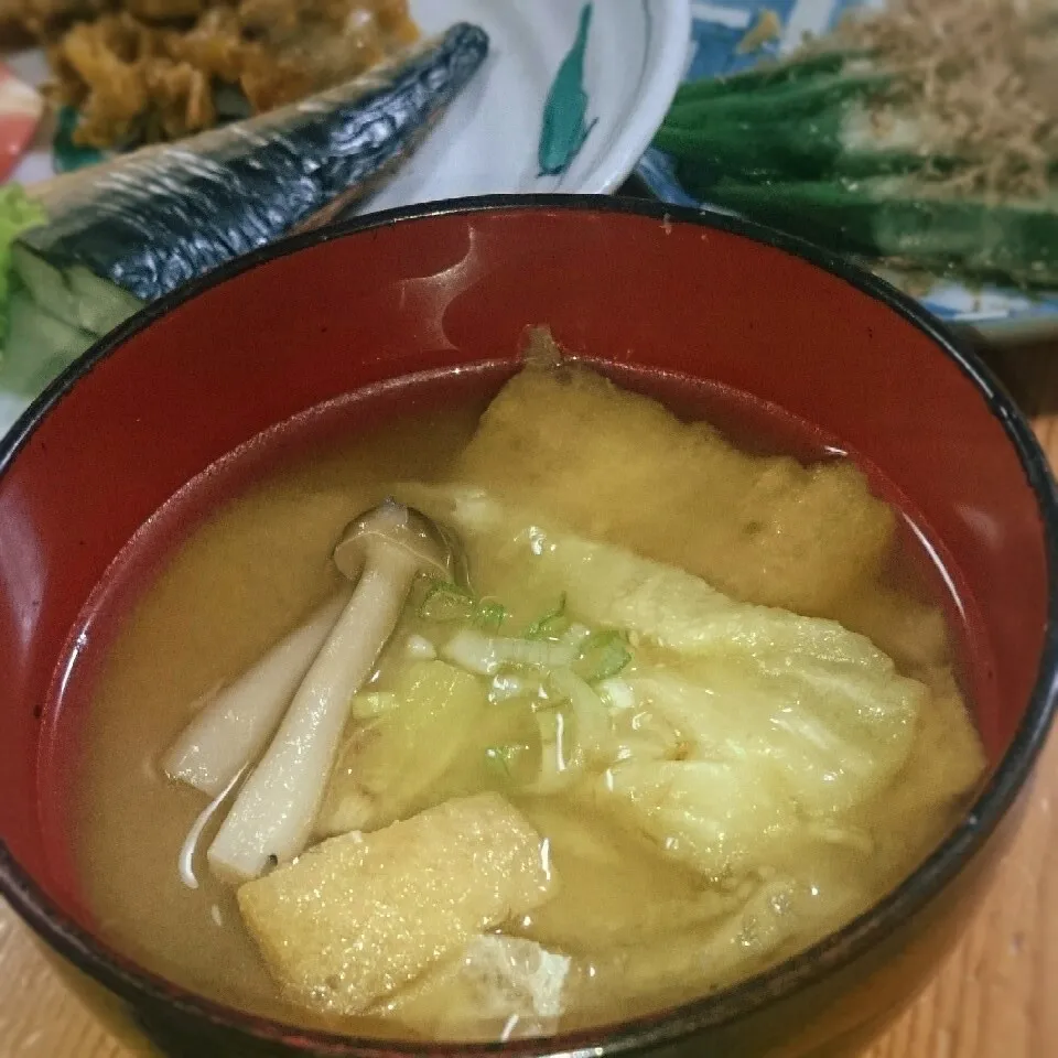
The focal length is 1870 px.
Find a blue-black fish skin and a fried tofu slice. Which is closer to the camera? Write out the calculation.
Blue-black fish skin: pixel (255, 175), depth ≈ 30.2 cm
Fried tofu slice: pixel (682, 483), depth ≈ 21.2 cm
Depths: 21.2 < 30.2
Closer: fried tofu slice
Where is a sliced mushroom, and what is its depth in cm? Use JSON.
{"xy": [327, 692], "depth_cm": 19.2}
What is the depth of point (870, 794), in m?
0.179
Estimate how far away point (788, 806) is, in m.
0.178
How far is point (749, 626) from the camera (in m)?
0.190
